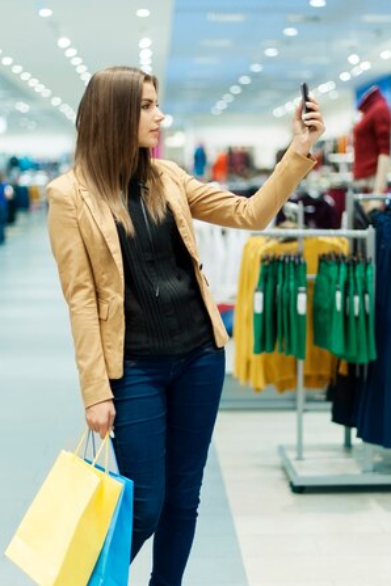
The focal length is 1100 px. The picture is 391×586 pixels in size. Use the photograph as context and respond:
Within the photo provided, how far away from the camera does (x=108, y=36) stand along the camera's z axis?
58.5ft

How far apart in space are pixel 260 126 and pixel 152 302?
3908 centimetres

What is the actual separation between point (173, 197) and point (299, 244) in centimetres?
206

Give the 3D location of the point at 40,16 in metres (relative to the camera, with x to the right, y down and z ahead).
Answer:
(-2.21, -3.94, 15.81)

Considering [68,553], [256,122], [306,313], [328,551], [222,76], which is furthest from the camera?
[256,122]

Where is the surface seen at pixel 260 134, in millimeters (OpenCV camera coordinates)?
(2423, -5915, 41073)

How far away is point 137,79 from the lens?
2.56 meters

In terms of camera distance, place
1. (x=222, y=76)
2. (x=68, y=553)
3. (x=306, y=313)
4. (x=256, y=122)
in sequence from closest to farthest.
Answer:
(x=68, y=553)
(x=306, y=313)
(x=222, y=76)
(x=256, y=122)

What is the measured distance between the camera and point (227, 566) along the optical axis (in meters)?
3.70

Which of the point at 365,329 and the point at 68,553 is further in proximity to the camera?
the point at 365,329

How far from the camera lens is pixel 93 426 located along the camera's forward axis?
2.53 metres

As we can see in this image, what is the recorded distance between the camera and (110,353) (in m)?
2.56

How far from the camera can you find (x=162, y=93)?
31.5 meters

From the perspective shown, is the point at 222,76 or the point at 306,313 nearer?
the point at 306,313

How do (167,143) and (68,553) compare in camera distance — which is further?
(167,143)

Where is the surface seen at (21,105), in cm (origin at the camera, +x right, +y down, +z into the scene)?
(-583, -629, 3722)

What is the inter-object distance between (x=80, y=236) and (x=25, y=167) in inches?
1445

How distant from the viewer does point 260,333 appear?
4.50m

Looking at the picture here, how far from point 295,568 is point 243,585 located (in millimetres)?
238

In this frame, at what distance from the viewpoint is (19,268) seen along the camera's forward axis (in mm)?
14851

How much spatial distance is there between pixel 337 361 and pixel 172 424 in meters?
2.10

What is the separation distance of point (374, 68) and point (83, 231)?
850 inches

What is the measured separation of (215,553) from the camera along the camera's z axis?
3.83 m
